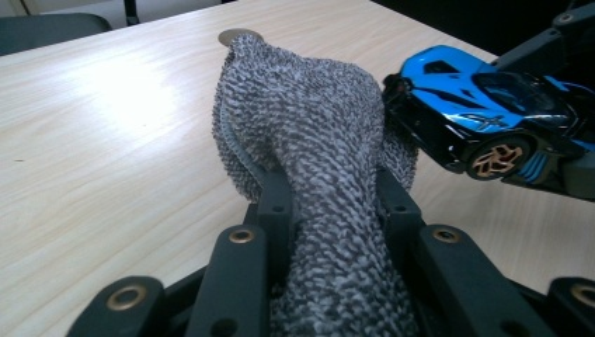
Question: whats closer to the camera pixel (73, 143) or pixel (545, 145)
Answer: pixel (545, 145)

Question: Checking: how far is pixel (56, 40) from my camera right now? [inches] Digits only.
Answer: 27.0

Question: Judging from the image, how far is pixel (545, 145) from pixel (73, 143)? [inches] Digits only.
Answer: 10.3

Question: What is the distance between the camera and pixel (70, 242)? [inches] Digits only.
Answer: 6.4

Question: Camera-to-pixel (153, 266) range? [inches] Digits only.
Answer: 6.3

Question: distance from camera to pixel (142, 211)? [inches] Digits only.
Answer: 7.1

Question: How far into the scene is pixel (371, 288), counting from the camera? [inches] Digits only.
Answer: 2.3

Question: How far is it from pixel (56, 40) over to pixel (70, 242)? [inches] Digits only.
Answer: 29.6

